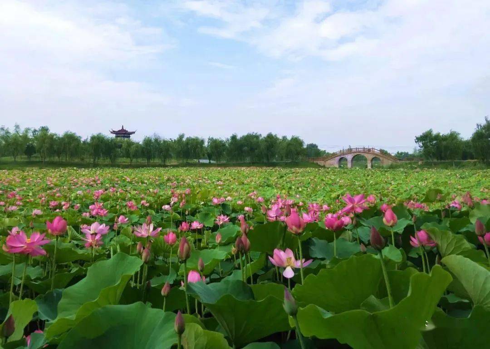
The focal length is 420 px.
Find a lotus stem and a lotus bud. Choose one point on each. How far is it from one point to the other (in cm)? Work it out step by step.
Lotus stem: pixel (386, 279), depth ≈ 155.8 cm
Lotus bud: pixel (289, 303), depth ≈ 146.2 cm
Difference in the image plane ≈ 37.4 cm
Depth difference = 155.8 − 146.2 = 9.6 cm
Total distance = √(difference in the image plane² + depth difference²) = √(37.4² + 9.6²) = 38.6 cm
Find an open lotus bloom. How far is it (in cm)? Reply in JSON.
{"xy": [287, 262], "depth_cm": 209.6}
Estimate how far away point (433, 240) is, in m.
2.468
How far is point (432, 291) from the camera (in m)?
1.392
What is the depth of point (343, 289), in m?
1.758
